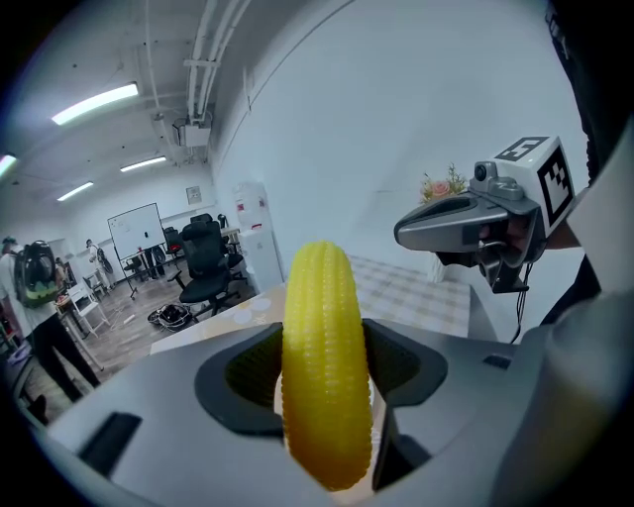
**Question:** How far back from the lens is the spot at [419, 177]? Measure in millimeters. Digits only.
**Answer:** 430

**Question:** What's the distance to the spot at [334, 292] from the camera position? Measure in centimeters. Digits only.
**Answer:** 8.5

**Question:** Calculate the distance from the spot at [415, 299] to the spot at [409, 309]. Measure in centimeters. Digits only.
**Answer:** 5.1

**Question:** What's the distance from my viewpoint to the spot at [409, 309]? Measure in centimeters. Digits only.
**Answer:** 35.6

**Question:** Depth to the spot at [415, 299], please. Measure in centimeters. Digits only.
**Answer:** 38.5

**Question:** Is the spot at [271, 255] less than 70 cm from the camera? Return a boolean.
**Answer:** false

